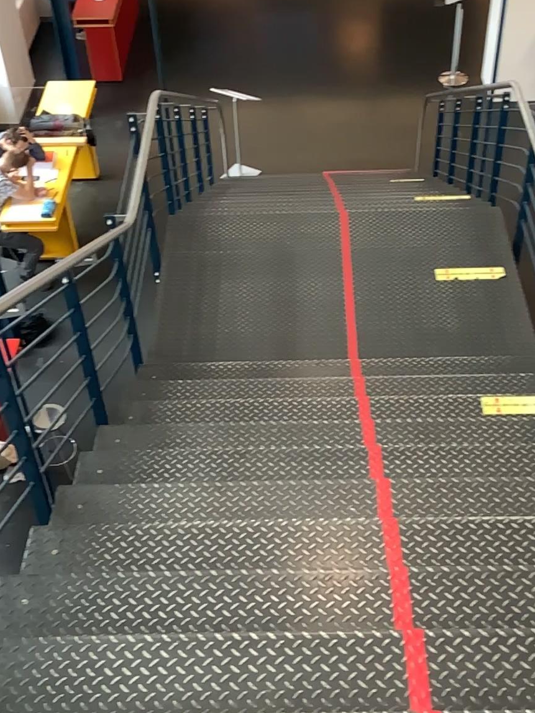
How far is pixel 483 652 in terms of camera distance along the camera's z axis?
247cm

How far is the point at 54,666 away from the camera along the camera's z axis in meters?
2.46

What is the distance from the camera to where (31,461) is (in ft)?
10.9

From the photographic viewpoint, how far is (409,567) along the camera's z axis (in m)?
2.96

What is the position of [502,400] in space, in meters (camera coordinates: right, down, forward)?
(1.04, 0.19, 4.35)

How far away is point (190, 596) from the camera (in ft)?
9.11

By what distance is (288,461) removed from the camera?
3810mm

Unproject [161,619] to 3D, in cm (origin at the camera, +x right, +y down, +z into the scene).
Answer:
(-28, 69, 266)

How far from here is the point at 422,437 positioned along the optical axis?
13.2 feet

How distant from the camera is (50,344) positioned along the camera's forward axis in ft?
11.8

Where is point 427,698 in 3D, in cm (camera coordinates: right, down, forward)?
(37, 79, 232)

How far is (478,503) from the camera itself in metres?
3.34
